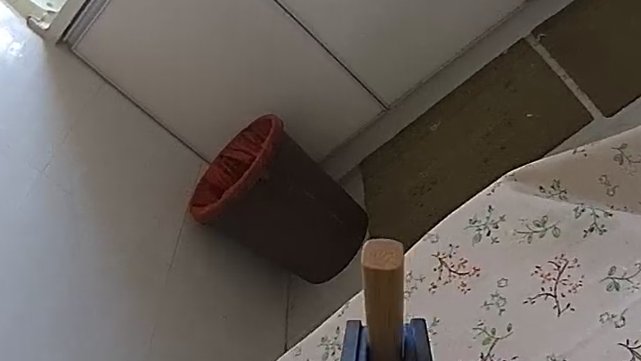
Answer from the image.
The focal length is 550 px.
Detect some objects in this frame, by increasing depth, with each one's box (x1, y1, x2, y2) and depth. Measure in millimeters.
brown trash can: [189, 115, 368, 283], 995 mm
brown floor mat: [361, 41, 592, 248], 1054 mm

